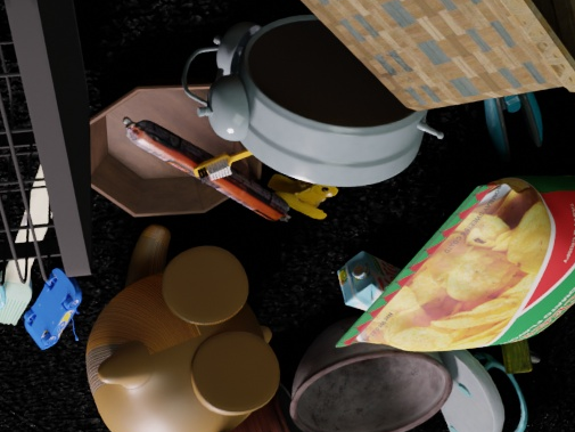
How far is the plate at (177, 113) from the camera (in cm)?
72.2
